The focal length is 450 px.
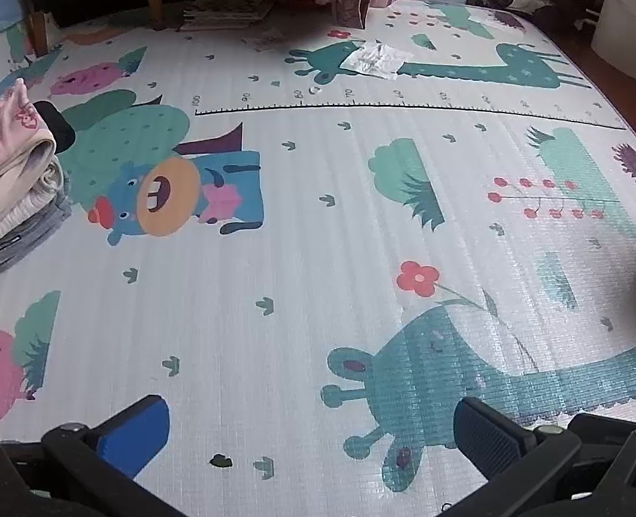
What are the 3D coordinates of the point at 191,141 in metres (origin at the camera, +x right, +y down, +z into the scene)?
(-0.216, -0.205, 0.728)

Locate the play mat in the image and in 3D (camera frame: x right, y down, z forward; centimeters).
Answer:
(310, 247), at (-1.0, -1.4, 59.2)

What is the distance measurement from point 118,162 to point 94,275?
0.787ft

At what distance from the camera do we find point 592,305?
1.813ft

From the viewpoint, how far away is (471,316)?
1.757 feet

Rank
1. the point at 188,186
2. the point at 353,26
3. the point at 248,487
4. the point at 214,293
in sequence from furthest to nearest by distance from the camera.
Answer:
the point at 353,26 > the point at 188,186 > the point at 214,293 > the point at 248,487

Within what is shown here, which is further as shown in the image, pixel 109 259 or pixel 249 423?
pixel 109 259

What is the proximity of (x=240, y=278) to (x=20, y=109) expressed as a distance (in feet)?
1.20

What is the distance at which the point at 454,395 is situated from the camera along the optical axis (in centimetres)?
47.1

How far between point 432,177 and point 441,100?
0.826 feet

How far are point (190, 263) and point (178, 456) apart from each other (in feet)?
0.82

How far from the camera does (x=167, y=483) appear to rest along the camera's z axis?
0.40 meters

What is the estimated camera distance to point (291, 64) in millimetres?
904

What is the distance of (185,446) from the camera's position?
427mm

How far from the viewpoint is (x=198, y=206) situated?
0.63 meters

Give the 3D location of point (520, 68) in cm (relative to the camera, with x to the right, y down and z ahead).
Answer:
(51.3, -49.6, 98.5)

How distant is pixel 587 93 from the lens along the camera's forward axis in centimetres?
95.9

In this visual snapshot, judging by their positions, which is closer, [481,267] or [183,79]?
[481,267]
